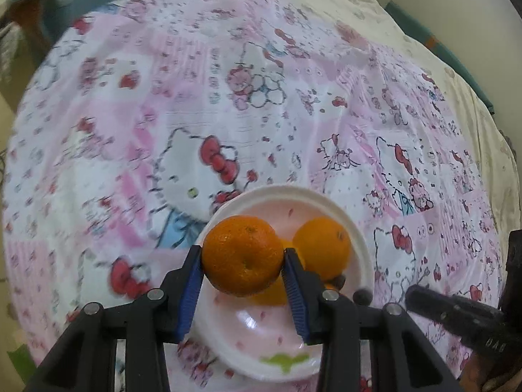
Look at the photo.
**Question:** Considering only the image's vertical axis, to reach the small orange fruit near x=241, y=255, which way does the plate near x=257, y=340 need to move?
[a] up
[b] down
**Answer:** a

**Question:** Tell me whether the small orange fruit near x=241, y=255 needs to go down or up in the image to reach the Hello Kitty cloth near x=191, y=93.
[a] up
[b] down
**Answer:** a

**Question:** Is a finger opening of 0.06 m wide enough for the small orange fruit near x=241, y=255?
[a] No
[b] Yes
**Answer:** b

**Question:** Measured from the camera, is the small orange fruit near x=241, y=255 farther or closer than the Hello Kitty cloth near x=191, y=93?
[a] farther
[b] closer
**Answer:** b

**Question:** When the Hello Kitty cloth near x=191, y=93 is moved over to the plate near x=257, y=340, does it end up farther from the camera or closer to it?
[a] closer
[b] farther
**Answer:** a

